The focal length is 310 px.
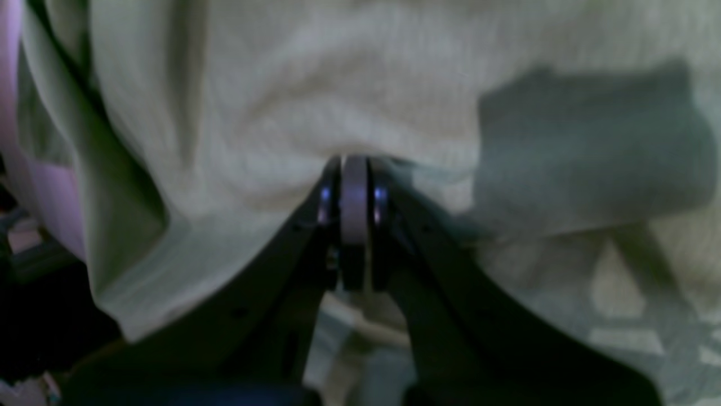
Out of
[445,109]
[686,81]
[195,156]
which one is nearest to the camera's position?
[686,81]

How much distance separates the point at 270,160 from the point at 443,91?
0.299ft

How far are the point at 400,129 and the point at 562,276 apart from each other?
73 millimetres

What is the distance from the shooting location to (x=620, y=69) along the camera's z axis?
0.250 ft

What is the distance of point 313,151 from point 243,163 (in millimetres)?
49

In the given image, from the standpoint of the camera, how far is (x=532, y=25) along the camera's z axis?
3.23 inches

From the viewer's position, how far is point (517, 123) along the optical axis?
9.3 cm

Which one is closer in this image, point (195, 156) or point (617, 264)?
point (617, 264)

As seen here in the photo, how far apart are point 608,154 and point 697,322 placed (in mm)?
55

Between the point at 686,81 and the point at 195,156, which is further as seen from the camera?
the point at 195,156

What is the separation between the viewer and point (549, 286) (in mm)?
103

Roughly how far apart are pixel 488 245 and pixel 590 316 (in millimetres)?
38

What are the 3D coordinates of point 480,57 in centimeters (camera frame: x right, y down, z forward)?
(3.5, -4.3, 9.1)

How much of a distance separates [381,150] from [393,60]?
32mm

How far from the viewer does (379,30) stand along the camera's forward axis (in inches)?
4.02

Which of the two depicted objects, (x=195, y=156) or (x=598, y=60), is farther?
(x=195, y=156)

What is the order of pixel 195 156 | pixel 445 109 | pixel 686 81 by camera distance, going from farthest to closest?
pixel 195 156 > pixel 445 109 > pixel 686 81

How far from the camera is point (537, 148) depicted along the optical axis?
0.300 feet

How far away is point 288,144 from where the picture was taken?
0.476 ft

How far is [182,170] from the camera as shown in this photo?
0.624 feet

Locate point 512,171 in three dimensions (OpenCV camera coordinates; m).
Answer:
(0.047, -0.010, 0.096)

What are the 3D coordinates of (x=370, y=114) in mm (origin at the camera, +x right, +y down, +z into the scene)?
(4, -33, 117)

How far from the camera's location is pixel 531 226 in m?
0.10
